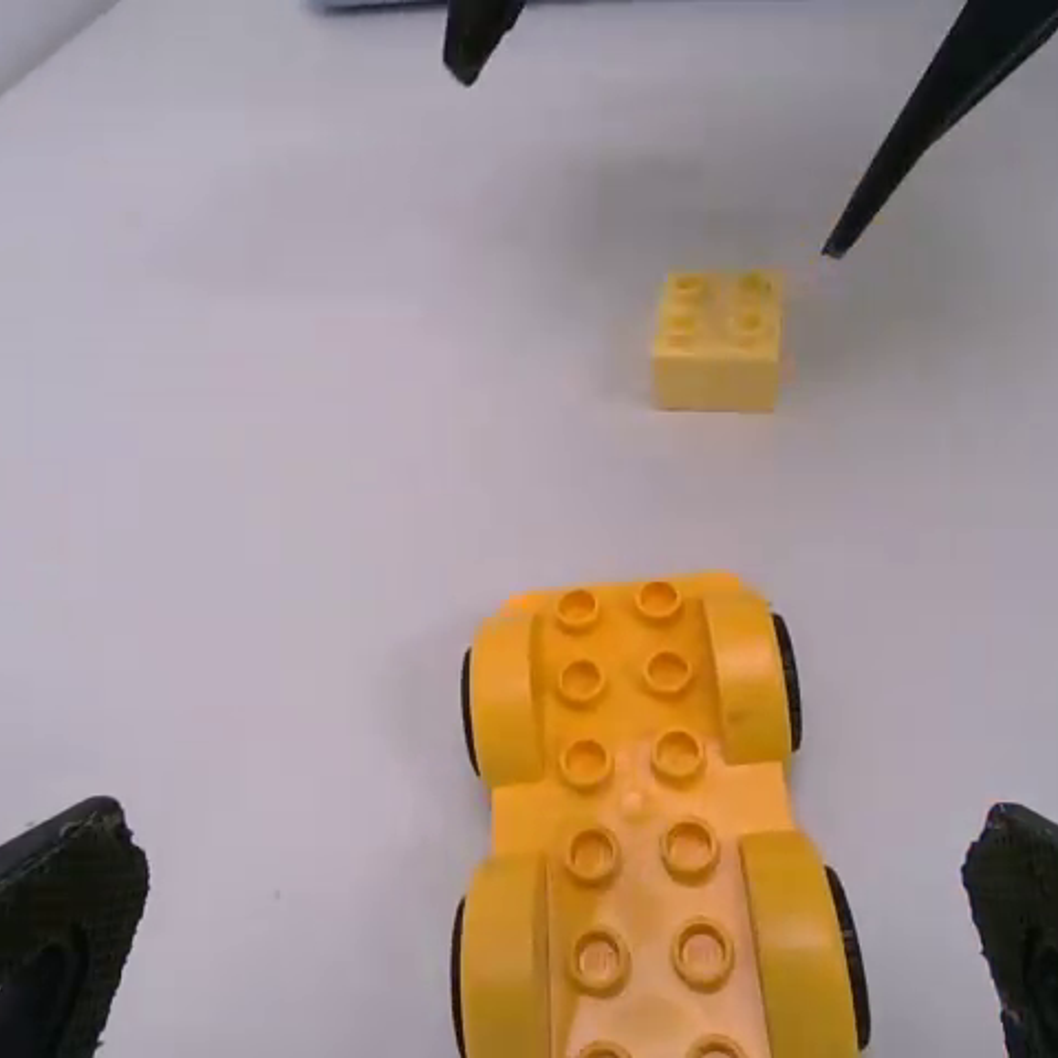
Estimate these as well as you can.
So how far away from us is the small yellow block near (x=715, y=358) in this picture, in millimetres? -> 216 millimetres
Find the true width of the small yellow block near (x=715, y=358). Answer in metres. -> 0.031 metres
